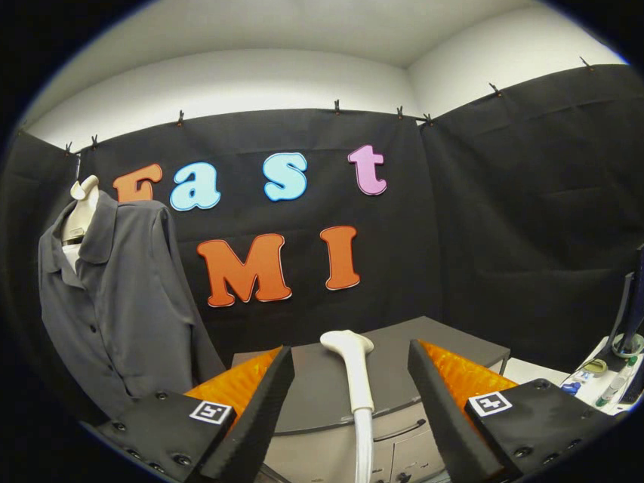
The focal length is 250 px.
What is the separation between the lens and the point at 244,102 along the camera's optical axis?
1205 mm

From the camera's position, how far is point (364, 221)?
1.226m

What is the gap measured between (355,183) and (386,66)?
147.1 cm

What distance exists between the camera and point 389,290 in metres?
1.230

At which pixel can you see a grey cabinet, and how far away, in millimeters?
(318, 397), 336 millimeters

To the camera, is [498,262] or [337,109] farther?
[337,109]

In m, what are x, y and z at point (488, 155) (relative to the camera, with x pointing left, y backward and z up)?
(-0.807, -0.951, 0.501)

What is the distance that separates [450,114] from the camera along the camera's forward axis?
1131 mm

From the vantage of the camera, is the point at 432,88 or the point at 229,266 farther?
the point at 432,88

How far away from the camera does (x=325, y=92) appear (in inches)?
53.50

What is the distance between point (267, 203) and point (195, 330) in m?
0.836

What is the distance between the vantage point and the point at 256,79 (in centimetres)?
124.6

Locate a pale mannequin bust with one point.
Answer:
(82,212)

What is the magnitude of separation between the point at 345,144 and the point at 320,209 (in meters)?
0.442

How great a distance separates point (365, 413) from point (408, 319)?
3.547 feet

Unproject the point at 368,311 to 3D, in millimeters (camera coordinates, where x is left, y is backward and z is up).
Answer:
(-230, -1200, -409)

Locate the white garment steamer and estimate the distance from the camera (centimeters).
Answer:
(353, 366), 39.3 centimeters

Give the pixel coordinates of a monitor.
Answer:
[639, 291]

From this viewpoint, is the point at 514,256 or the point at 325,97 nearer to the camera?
the point at 514,256

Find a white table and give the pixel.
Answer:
[537,370]

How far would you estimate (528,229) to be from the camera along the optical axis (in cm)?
80.1

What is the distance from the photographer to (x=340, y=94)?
1.388 m

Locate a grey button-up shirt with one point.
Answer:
(111, 298)
